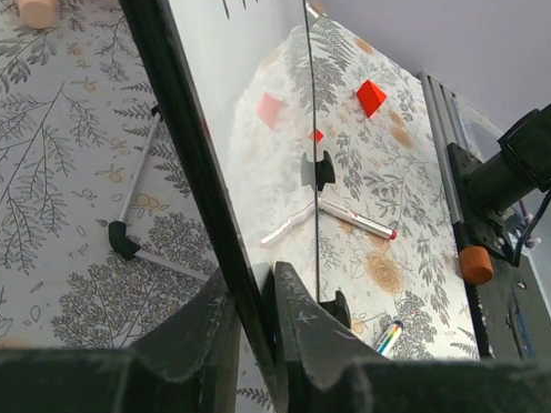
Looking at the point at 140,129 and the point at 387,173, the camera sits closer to the point at 140,129.
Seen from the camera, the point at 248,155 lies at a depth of 118 mm.
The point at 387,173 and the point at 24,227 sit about 393 mm from each other.
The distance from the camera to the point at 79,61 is 375 mm.
